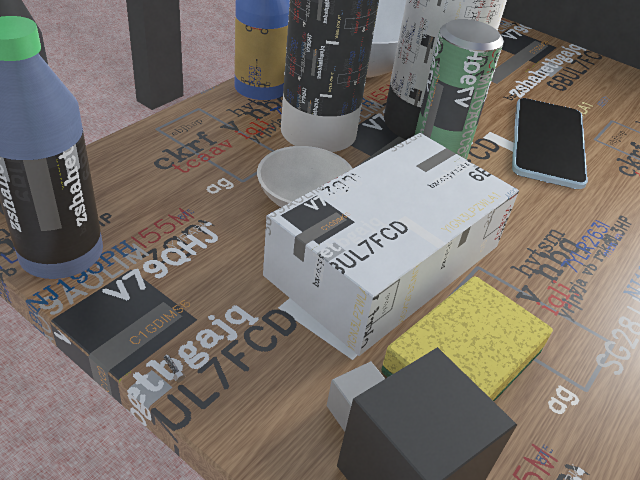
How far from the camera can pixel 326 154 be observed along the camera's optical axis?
1.863 feet

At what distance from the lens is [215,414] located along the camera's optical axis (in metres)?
0.393

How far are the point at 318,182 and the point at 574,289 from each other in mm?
231

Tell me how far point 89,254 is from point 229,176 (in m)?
0.151

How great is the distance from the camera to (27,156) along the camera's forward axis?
38.8 cm

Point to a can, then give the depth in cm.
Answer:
[459,83], 53.2 cm

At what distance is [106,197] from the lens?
0.531 metres

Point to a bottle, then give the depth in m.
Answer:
(43, 161), 0.394 m

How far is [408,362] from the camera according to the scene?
405mm

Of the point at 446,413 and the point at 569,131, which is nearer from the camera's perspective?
the point at 446,413

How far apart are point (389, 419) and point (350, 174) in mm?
217

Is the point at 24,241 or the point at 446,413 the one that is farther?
the point at 24,241

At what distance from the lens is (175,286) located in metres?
0.467

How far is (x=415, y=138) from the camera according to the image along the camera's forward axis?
0.533 meters

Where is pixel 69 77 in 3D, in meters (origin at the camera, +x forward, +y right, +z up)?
(2.422, -0.949, 0.616)

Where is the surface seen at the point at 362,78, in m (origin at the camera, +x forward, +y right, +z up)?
(0.578, 0.038, 0.146)

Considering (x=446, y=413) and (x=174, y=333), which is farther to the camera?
(x=174, y=333)

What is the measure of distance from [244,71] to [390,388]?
421 mm

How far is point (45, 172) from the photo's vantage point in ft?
1.312
